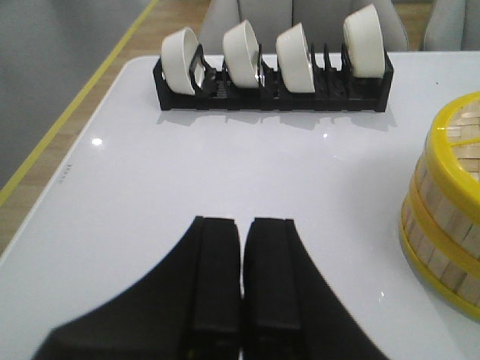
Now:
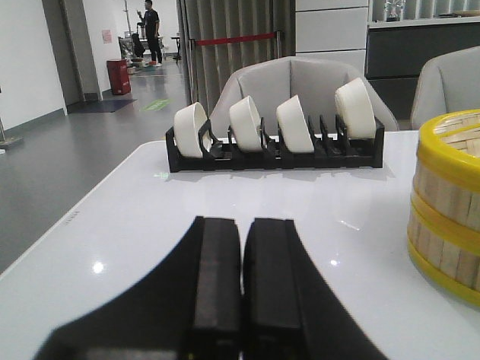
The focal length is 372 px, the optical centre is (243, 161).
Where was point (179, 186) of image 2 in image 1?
[171, 131]
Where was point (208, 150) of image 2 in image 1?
[201, 84]
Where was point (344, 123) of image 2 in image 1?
[350, 60]
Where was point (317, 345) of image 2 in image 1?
on the gripper
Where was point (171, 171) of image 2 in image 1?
[162, 109]
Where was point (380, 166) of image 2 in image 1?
[383, 110]
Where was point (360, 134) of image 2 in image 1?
[367, 74]
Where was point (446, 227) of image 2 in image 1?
[440, 238]
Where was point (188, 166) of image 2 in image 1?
[180, 104]
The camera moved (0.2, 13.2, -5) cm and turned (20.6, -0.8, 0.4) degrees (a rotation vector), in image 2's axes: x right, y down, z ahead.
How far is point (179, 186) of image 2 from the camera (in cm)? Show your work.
Same point in image 1: (171, 131)
Lens distortion: small
Without the rotation = (171, 131) rotated by (-20.6, 0.8, -0.4) degrees = (174, 268)
Parallax in y = 268 − 186 = 82 px
Pixels from centre = 268 − 161 = 107 px
Depth = (focal length × move down − pixels from centre × move ahead) / parallax = (372 × 13.2 − 107 × (-5)) / 82 = (4910.4 − (-535)) / 82 = 5445.4 / 82 = 66.4 cm
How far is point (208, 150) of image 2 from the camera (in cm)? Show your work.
Same point in image 1: (201, 84)
Lens distortion: small
Without the rotation = (201, 84) rotated by (-20.6, 0.8, -0.4) degrees = (207, 220)
Parallax in y = 220 − 150 = 70 px
Pixels from centre = 220 − 161 = 59 px
Depth = (focal length × move down − pixels from centre × move ahead) / parallax = (372 × 13.2 − 59 × (-5)) / 70 = (4910.4 − (-295)) / 70 = 5205.4 / 70 = 74.4 cm
